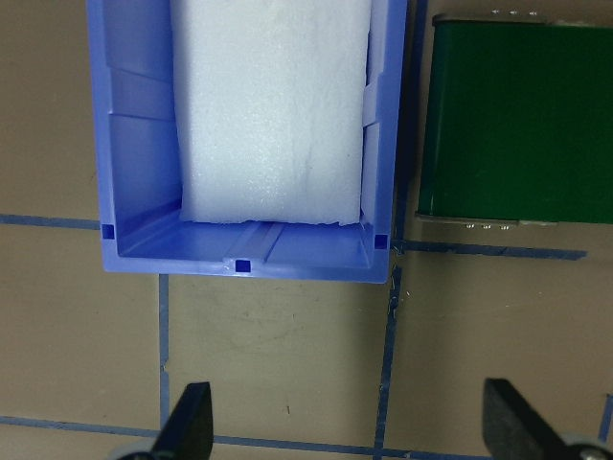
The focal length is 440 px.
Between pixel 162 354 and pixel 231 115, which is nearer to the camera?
pixel 231 115

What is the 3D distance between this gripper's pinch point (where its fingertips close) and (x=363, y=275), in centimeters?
14.8

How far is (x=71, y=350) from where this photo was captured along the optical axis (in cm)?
48.3

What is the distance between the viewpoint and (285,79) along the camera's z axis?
381 mm

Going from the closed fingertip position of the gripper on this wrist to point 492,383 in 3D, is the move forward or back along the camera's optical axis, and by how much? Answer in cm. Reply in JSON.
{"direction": "back", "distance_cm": 2.1}

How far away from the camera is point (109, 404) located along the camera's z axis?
1.623 feet

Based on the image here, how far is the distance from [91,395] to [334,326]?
283mm

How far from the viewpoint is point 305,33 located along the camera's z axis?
373 millimetres

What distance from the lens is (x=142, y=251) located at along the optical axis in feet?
1.07

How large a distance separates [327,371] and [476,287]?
0.582 feet

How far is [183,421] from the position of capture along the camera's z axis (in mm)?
120

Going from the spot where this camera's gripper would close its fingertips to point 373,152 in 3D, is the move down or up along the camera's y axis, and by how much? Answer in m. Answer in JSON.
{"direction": "up", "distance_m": 0.118}

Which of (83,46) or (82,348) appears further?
(82,348)

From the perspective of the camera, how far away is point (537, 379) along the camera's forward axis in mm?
465

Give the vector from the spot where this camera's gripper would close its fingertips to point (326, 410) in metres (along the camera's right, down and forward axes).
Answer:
(0.006, 0.137, 0.323)

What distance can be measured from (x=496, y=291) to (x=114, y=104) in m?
0.38

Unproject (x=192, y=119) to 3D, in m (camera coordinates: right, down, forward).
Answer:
(-0.103, -0.099, 0.390)

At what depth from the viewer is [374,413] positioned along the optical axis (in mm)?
482

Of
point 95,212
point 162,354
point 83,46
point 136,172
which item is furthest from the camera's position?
point 162,354

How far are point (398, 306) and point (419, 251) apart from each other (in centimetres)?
6.0

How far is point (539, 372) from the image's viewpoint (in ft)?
1.52

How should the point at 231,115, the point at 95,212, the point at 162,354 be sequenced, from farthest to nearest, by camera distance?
the point at 162,354
the point at 95,212
the point at 231,115

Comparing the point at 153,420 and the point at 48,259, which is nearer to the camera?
the point at 48,259

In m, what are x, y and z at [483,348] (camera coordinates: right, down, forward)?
(0.180, 0.121, 0.460)

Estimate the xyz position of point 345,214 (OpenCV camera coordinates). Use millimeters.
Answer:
(33, -16, 404)

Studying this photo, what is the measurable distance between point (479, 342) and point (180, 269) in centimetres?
31.7

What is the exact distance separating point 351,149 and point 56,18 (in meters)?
0.30
